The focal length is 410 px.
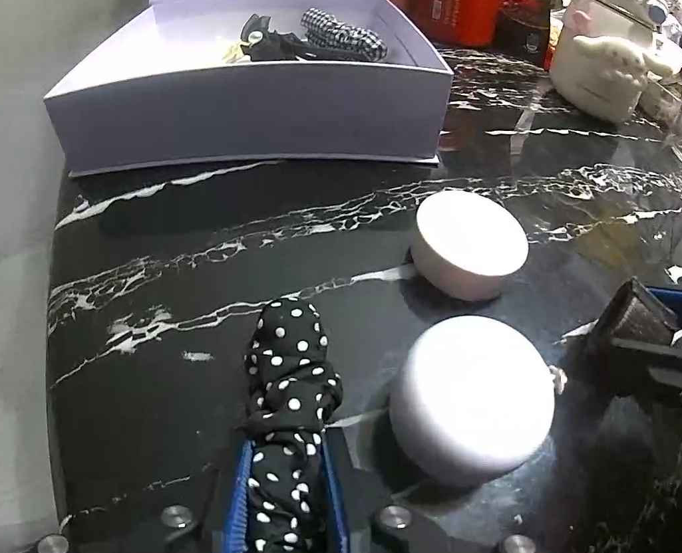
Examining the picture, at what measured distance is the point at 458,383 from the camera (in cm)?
10.5

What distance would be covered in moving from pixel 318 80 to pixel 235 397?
0.15 meters

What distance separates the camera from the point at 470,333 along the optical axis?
0.12 meters

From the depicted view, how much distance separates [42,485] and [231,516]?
0.44m

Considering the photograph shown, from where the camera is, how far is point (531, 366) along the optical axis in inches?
4.37

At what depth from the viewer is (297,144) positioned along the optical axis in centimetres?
21.8

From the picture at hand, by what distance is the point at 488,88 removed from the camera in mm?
327

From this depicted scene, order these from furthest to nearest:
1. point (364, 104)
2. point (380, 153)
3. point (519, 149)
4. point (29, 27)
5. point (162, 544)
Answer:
1. point (29, 27)
2. point (519, 149)
3. point (380, 153)
4. point (364, 104)
5. point (162, 544)

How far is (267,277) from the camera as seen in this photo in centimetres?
16.9

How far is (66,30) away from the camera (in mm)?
381

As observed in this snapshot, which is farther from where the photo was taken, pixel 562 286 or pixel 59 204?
pixel 59 204

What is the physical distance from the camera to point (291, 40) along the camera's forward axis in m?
0.29

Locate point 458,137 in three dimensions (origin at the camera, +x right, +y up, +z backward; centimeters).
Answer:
(8.1, 9.5, -25.8)

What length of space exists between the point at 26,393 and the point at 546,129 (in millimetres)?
627

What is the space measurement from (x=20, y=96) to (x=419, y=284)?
59.5cm

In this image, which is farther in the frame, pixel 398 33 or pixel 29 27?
pixel 29 27

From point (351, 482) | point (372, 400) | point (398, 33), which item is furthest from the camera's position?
point (398, 33)

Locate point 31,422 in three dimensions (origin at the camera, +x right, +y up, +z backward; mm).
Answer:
(-371, -167, -366)

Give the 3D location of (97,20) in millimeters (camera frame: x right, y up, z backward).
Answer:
(-302, 359, -395)

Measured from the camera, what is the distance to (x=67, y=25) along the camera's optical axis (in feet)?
1.24

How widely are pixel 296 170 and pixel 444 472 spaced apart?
170 millimetres

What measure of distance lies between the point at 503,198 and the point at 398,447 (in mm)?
156

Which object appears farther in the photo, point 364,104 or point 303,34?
point 303,34
